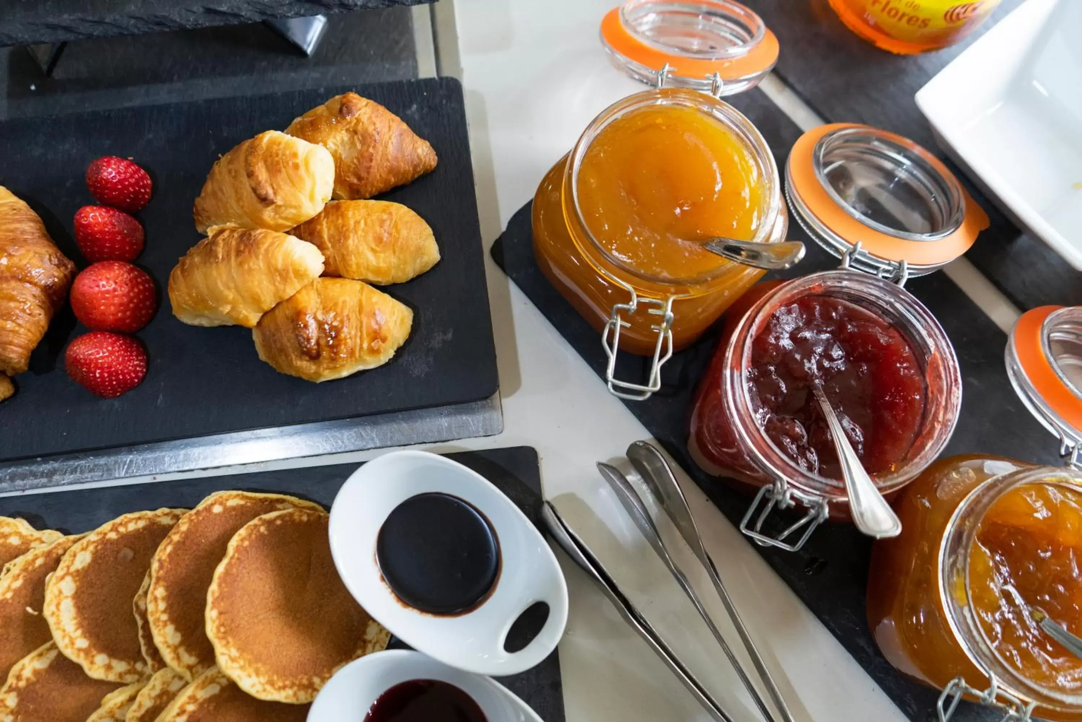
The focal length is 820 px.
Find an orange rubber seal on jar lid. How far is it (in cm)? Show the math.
Position in the image: (862, 230)
Edges: (789, 167), (968, 249)
Size in pixels = √((968 - 789)² + (249 - 167)²) = 197 px
Actual size ≈ 10.3 cm
Depth = focal length · actual size / size in pixels = 820 · 10.3 / 197 = 42.9 cm
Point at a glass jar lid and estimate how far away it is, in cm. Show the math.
Position in the image: (879, 199)
Edges: (790, 158), (972, 245)
Size in pixels = √((972 - 790)² + (245 - 158)²) = 202 px
Actual size ≈ 11.1 cm
Depth = focal length · actual size / size in pixels = 820 · 11.1 / 202 = 45.1 cm
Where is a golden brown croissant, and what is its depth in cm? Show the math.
Position in the image: (332, 330)
Edges: (255, 342), (412, 317)
Size in pixels = √((412 - 255)² + (342 - 317)²) = 159 px
Actual size ≈ 8.2 cm
Depth = focal length · actual size / size in pixels = 820 · 8.2 / 159 = 42.3 cm
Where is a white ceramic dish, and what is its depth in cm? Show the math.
Position in the image: (473, 625)
Edges: (347, 479), (551, 651)
Size in pixels = √((551 - 347)² + (651 - 479)²) = 267 px
Actual size ≈ 12.4 cm
Depth = focal length · actual size / size in pixels = 820 · 12.4 / 267 = 38.1 cm
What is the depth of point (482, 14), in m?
0.521
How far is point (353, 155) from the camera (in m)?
0.450
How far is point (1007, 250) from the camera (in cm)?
45.6
